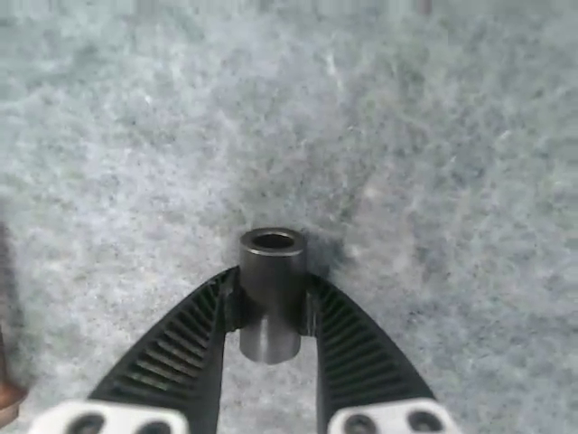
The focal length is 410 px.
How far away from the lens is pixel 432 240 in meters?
0.120

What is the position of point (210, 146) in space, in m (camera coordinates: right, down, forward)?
(-0.021, -0.019, 0.113)

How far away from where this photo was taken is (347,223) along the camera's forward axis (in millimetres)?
119

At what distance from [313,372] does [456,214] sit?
0.069 meters

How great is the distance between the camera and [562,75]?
0.340 feet

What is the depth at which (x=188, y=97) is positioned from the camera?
109mm

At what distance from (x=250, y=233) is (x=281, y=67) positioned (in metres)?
0.046

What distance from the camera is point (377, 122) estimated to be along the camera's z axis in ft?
0.359

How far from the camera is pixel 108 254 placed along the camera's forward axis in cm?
12.6

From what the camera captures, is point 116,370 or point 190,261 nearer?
point 116,370

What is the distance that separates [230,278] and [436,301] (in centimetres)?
6.4

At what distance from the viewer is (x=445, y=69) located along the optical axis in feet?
0.342

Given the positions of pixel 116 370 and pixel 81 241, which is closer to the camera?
pixel 116 370

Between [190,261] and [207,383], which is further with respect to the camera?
[190,261]

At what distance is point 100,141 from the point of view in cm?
11.4

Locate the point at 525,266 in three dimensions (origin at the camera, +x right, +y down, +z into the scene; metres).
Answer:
(0.071, 0.015, 0.122)

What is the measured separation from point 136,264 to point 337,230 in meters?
0.062
